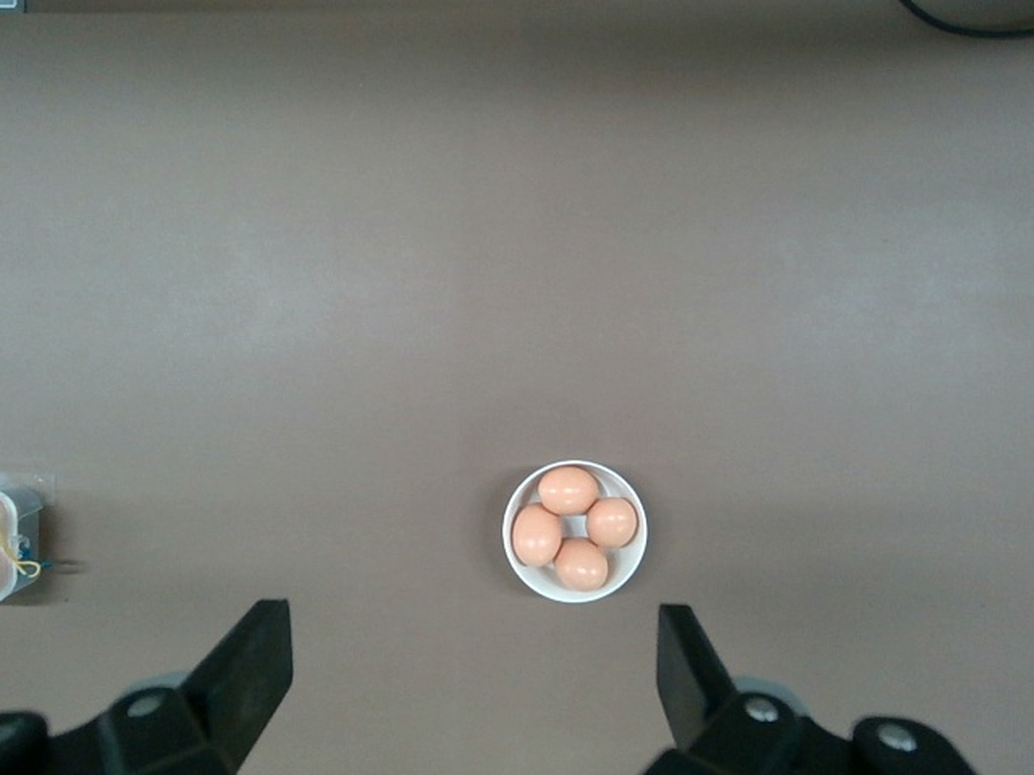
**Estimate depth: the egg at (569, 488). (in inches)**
20.5 inches

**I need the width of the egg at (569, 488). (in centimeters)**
5.1 centimeters

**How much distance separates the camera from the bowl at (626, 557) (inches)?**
20.8 inches

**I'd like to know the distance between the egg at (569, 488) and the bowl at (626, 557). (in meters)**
0.078 meters

